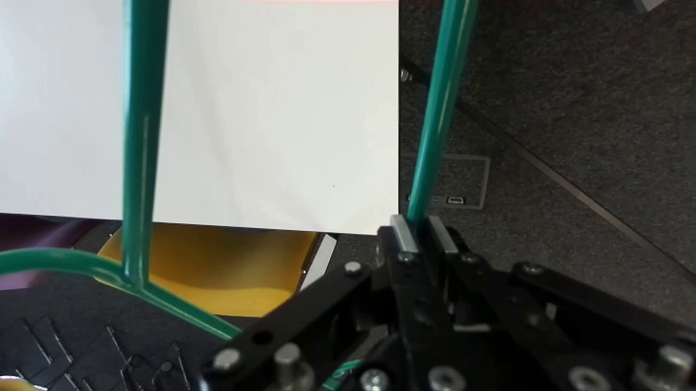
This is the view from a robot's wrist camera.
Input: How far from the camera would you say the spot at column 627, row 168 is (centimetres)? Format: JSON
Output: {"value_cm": 121.9}
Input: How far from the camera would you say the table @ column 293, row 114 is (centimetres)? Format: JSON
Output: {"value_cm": 56.8}
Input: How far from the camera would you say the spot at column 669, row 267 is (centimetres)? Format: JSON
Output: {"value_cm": 135.2}
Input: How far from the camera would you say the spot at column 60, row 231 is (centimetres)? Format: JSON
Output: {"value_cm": 101.3}
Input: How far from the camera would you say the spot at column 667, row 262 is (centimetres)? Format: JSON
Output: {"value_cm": 134.1}
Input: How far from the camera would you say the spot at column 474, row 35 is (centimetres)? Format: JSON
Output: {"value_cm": 113.1}
